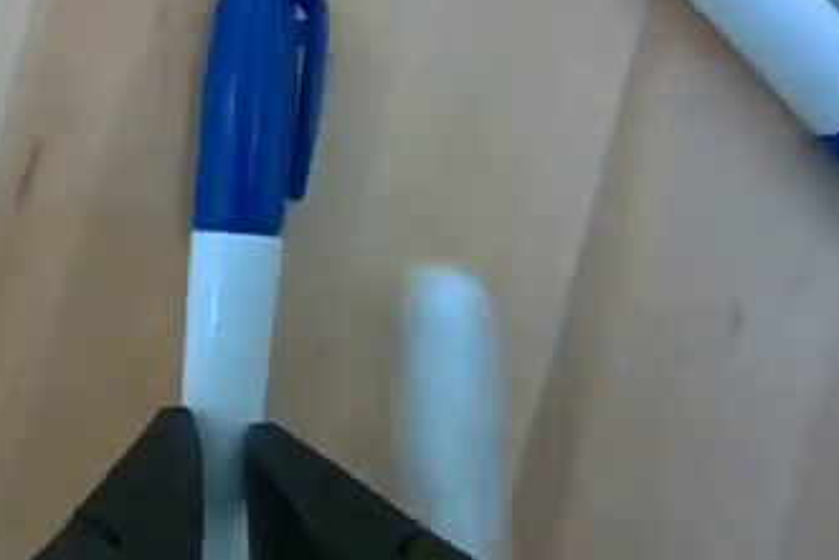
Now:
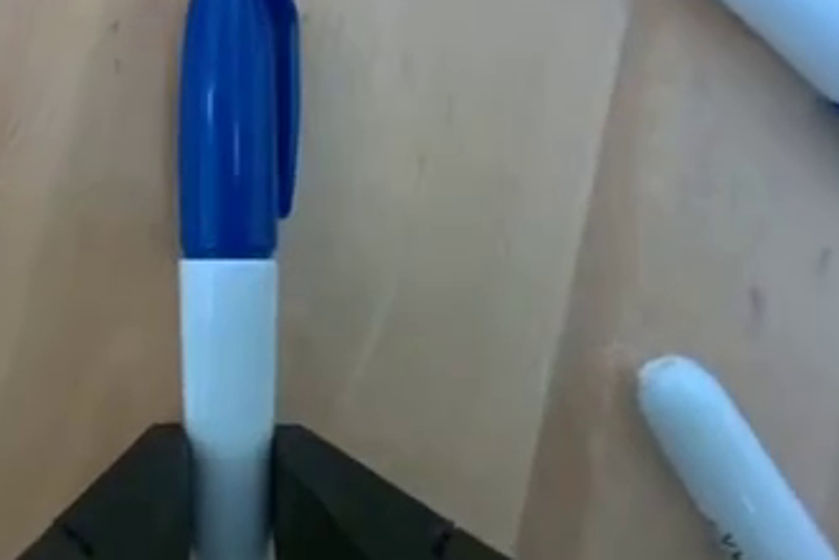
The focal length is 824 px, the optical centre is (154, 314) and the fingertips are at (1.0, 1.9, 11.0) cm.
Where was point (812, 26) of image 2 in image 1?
[802, 64]
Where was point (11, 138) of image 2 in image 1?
[59, 119]
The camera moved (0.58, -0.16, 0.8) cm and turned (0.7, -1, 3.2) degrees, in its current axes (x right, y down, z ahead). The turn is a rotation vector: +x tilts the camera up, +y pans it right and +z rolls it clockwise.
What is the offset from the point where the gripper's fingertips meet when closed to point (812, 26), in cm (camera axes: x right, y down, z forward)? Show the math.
In image 1: (802, 64)
Lens distortion: small
With the camera's turn undone = (802, 64) rotated by (-0.7, 1, -3.2) degrees = (808, 35)
Parallax in y = 35 - 26 = 9 px, too small to triangulate
Estimated depth ≈ 10.6 cm
Right of the camera ≈ 8.6 cm
Down from the camera ≈ -3.8 cm
Offset = (right, down, depth) - fingertips = (8.6, -3.8, 10.6) - (1.0, 1.9, 11.0) = (7.6, -5.7, -0.4) cm
Between the fingers? no
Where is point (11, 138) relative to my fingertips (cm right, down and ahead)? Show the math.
In image 1: (59, 119)
Lens distortion: small
With the camera's turn undone = (59, 119) rotated by (-0.7, 1, -3.2) degrees = (63, 135)
Parallax in x = 63 - 11 = 52 px
Pixels from centre = 63 - 154 = -91 px
Depth = (focal length × move right - pixels from centre × move ahead) / parallax = (824 × 0.58 - (-91) × 0.8) / 52 = (477.92 - (-72.8)) / 52 = 550.72 / 52 = 10.6 cm
Right of the camera = (x - centre x) × depth / focal length = (11 - 154) × 10.6 / 824 = -1.8 cm
Down from the camera = (y - centre y) × depth / focal length = (138 - 314) × 10.6 / 824 = -2.3 cm
Offset = (right, down, depth) - fingertips = (-1.8, -2.3, 10.6) - (1.0, 1.9, 11.0) = (-2.8, -4.2, -0.4) cm
Between the fingers? no
